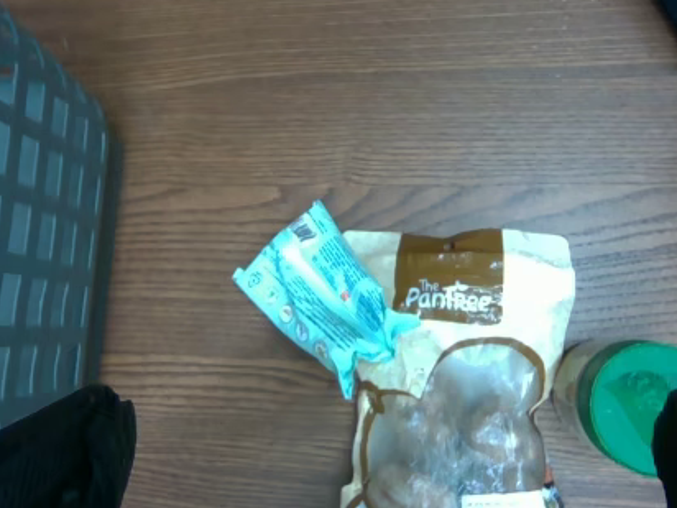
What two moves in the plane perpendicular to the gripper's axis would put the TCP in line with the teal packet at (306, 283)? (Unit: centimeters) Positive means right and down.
[-4.5, +10.5]
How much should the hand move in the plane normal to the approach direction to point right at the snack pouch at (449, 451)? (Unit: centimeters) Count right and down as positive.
[+4.1, +18.2]
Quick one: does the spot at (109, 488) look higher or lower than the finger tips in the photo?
lower
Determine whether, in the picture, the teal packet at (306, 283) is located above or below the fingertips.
above
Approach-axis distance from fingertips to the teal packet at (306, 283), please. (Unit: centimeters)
21.5
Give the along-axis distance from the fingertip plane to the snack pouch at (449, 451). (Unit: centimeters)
15.3
